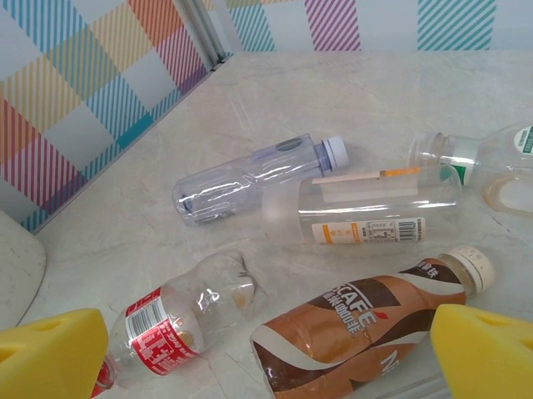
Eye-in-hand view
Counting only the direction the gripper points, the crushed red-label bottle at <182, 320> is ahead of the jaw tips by 10.5 cm.
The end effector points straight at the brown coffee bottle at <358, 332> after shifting 5.3 cm to the right and 7.9 cm down.
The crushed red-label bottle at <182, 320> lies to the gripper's left.
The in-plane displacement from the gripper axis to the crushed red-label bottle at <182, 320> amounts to 6.0 cm to the left and 10.9 cm down.
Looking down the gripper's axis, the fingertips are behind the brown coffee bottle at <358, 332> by 6.7 cm.
